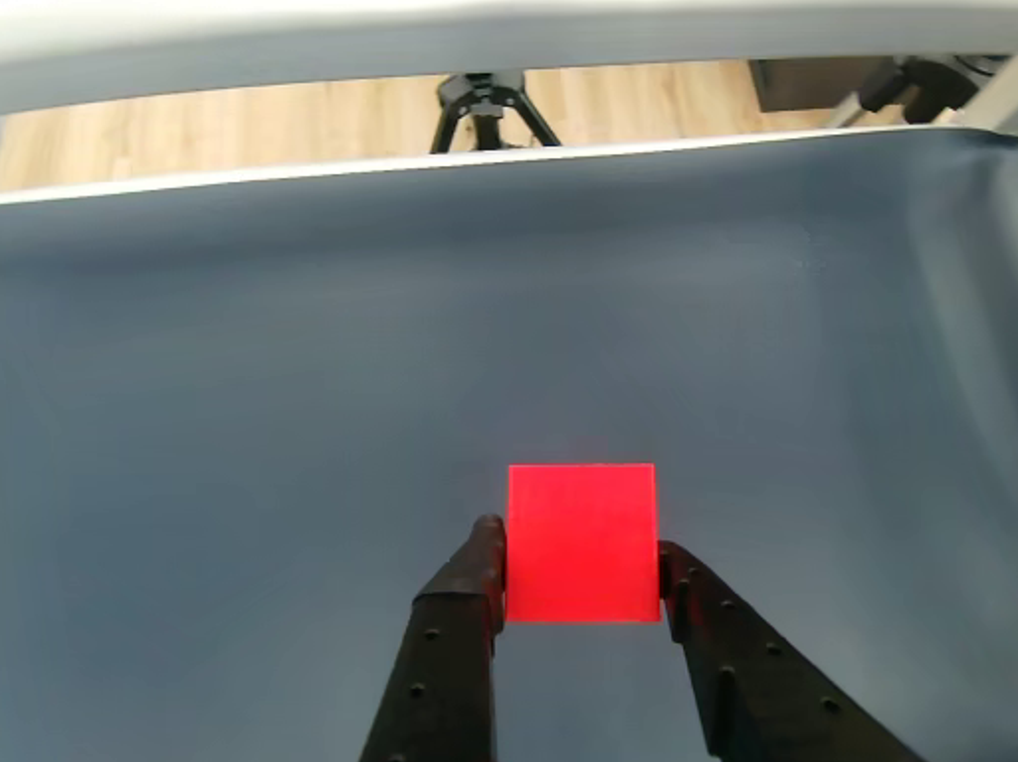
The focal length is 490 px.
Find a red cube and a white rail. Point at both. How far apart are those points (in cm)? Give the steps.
Red cube: at (581, 543), depth ≈ 11.9 cm
White rail: at (537, 18), depth ≈ 17.9 cm
Offset in the image plane ≈ 17.7 cm
Depth offset = 17.9 - 11.9 = 6.0 cm
Total distance = √(offset in the image plane² + depth offset²) = √(17.7² + 6.0²) = 18.7 cm
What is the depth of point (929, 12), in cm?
19.0
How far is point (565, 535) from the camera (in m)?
0.12
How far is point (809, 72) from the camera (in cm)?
106.6
